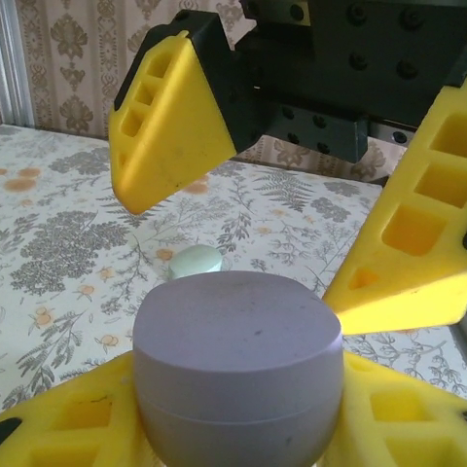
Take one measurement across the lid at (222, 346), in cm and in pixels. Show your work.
Physical span ≈ 3.4 cm
Edge pixels: (133, 346), (341, 346)
Apparent span = 341 - 133 = 208 px
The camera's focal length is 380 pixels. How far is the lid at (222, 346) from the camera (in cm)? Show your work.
Distance = focal length × physical span / apparent span = 380 × 3.4 / 208 = 6.2 cm
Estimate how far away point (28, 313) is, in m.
0.324
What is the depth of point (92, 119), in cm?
73.7
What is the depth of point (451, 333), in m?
0.365
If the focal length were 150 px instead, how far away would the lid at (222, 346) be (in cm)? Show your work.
Distance = focal length × physical span / apparent span = 150 × 3.4 / 208 = 2.5 cm
